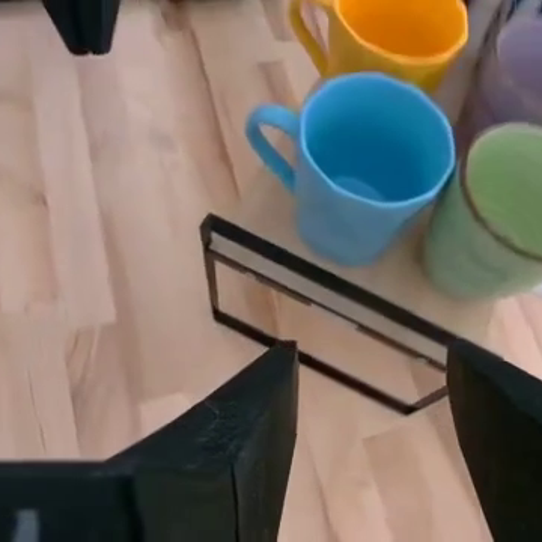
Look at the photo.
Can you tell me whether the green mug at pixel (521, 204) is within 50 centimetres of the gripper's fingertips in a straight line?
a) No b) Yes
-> b
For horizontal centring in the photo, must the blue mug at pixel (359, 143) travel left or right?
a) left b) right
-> a
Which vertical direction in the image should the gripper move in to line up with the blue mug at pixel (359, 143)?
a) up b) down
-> a
